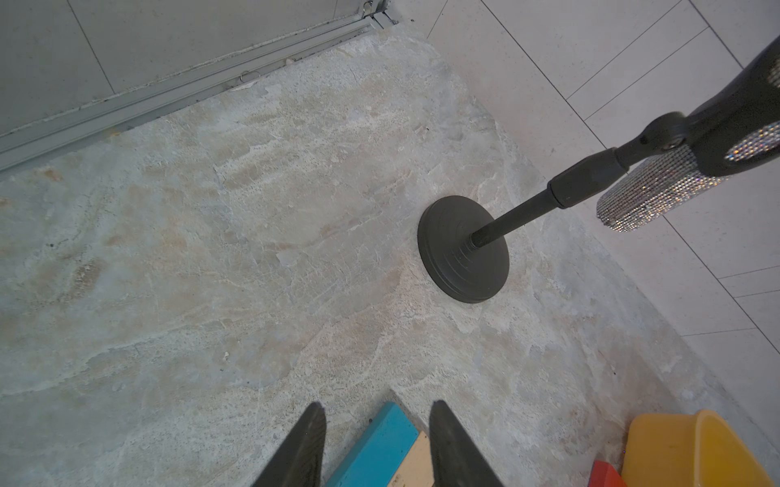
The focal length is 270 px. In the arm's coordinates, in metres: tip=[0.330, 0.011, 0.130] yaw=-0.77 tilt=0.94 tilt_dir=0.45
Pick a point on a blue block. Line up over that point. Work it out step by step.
Blue block: at (369, 465)
Going straight down, the gripper lands at: (309, 393)
Offset right in the image ~ 0.042 m
Offset up in the image ~ -0.042 m
Image right, in the arm's axes = (cos(yaw), sin(yaw)) = (cos(-0.77), sin(-0.77)) = (0.718, -0.696)
Image up, in the arm's axes = (-sin(yaw), cos(yaw)) = (0.696, 0.718)
Move = offset right * image right + offset up * image up = 0.042 * (0.718, -0.696) + (-0.042) * (0.696, 0.718) = (0.001, -0.059) m
Target = tip + move = (0.330, 0.011) + (0.001, -0.059) = (0.331, -0.048) m
Distance to move = sqrt(0.001**2 + (-0.059)**2) = 0.059 m
Lined up already (within 0.02 m)? 0.059 >= 0.02, so no
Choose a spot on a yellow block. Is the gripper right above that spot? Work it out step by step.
Yellow block: at (415, 470)
Going straight down, the gripper lands at: (309, 393)
Offset right in the image ~ 0.077 m
Offset up in the image ~ -0.049 m
Image right, in the arm's axes = (cos(yaw), sin(yaw)) = (cos(-0.77), sin(-0.77)) = (0.718, -0.696)
Image up, in the arm's axes = (-sin(yaw), cos(yaw)) = (0.696, 0.718)
Move = offset right * image right + offset up * image up = 0.077 * (0.718, -0.696) + (-0.049) * (0.696, 0.718) = (0.021, -0.089) m
Target = tip + move = (0.330, 0.011) + (0.021, -0.089) = (0.351, -0.078) m
Distance to move = sqrt(0.021**2 + (-0.089)**2) = 0.091 m
Lined up (within 0.02 m)? 0.091 >= 0.02, so no
